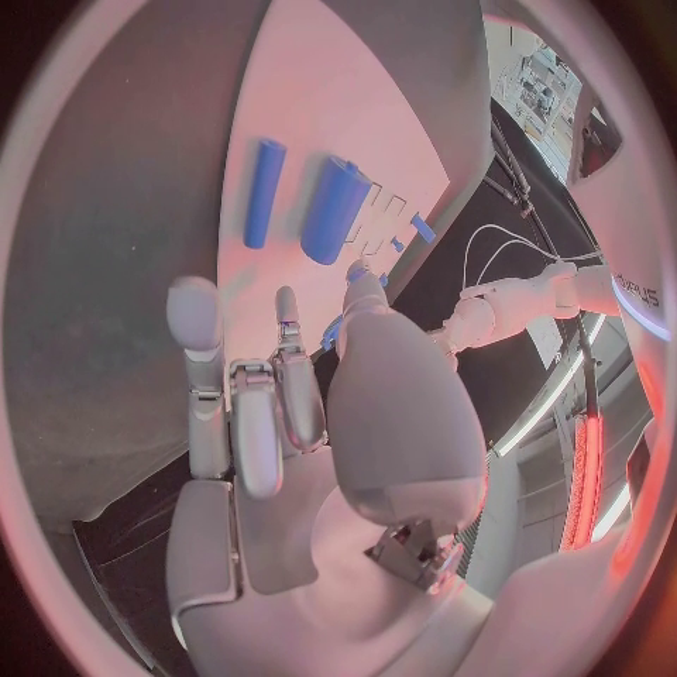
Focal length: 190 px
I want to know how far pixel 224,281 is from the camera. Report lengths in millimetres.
Roughly 122 mm from the viewpoint.
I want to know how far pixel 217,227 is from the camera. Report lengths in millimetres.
Roughly 95 mm from the viewpoint.
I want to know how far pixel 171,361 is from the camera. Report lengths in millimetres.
Roughly 132 mm from the viewpoint.
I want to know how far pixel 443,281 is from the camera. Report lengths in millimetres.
Roughly 708 mm from the viewpoint.
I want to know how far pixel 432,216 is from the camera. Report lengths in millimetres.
Roughly 350 mm from the viewpoint.
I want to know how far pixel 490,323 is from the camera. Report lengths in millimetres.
Roughly 330 mm from the viewpoint.
